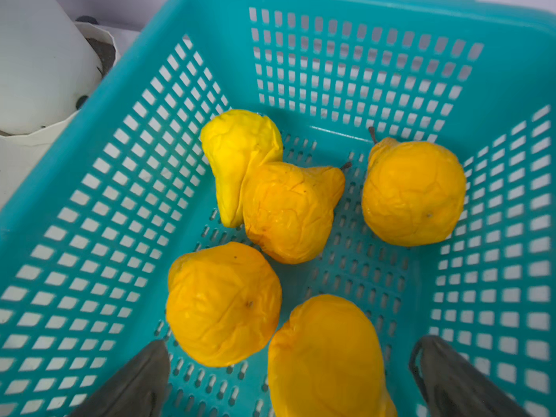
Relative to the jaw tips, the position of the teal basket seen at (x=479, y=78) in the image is higher.
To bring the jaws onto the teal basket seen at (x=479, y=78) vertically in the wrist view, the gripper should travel 8 cm up.
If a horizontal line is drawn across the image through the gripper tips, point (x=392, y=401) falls below it.
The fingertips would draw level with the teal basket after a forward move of 13 cm.
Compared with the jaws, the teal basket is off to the right.
